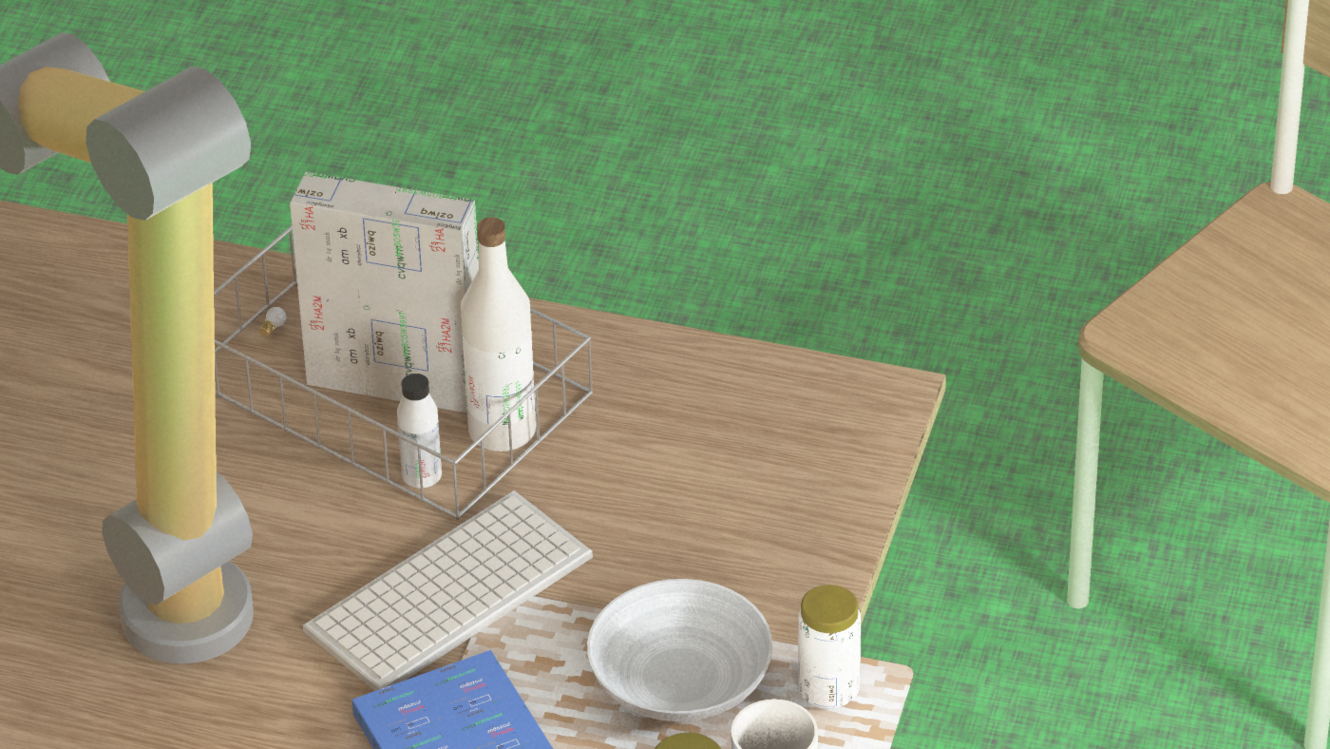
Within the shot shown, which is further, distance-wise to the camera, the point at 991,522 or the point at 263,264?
the point at 991,522

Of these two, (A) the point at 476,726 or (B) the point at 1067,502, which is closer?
(A) the point at 476,726

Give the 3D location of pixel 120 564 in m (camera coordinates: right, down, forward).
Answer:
(-0.578, 0.201, 4.960)

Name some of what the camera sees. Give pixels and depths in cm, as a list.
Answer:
- bottle (419, 430): 512.5 cm
- bowl (679, 649): 499.0 cm

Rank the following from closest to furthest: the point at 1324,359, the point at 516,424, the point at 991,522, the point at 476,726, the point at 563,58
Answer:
the point at 476,726 < the point at 516,424 < the point at 1324,359 < the point at 991,522 < the point at 563,58

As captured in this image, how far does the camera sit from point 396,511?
5159 mm

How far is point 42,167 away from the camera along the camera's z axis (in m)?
6.708

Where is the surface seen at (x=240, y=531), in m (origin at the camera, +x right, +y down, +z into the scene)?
(-0.449, 0.166, 4.942)

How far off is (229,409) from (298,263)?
0.209m

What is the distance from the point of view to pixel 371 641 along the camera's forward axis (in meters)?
4.992

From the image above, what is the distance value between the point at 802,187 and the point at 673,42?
1.244 feet

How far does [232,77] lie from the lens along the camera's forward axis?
6850 mm

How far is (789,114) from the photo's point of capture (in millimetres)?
6768

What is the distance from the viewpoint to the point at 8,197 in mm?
6662

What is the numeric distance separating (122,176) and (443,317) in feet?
2.464

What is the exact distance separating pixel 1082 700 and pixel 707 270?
95.0 centimetres

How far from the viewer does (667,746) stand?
4712 mm

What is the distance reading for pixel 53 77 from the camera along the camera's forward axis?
4769 millimetres
